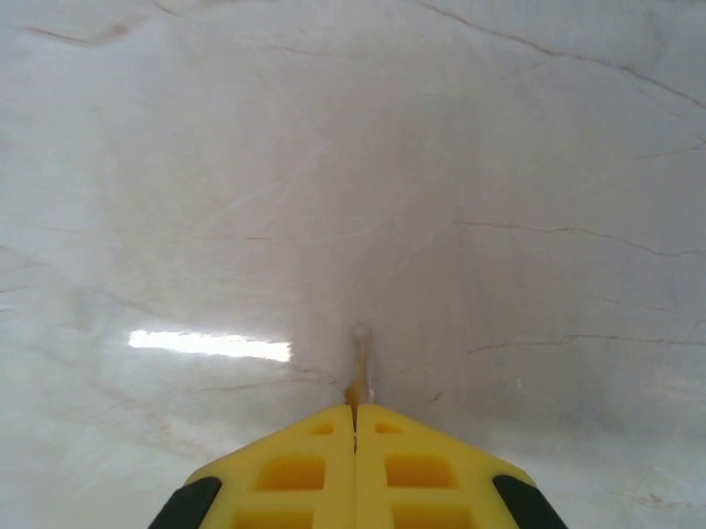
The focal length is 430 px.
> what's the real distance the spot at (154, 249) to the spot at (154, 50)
4.2 cm
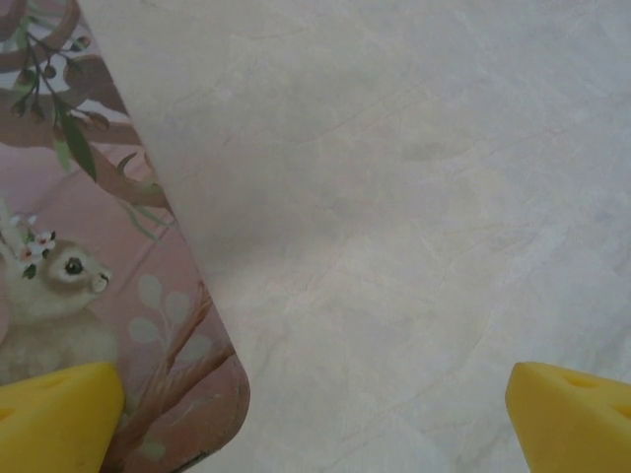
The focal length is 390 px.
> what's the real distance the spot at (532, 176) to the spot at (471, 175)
4.2 cm
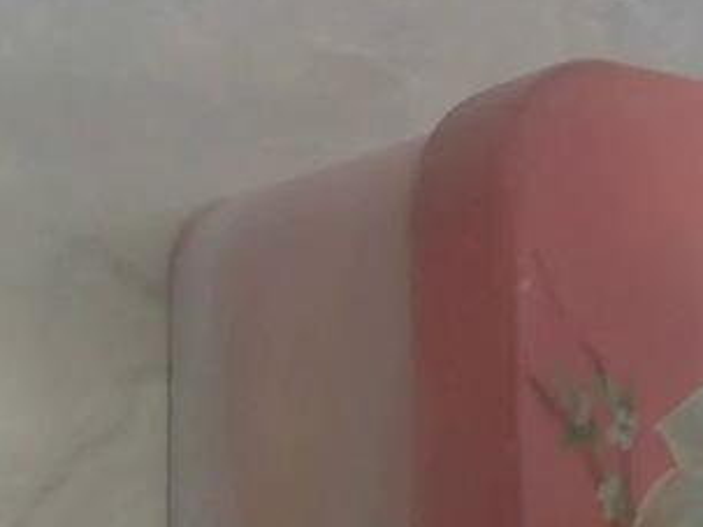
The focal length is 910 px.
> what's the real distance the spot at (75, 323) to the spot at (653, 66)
14.9 cm
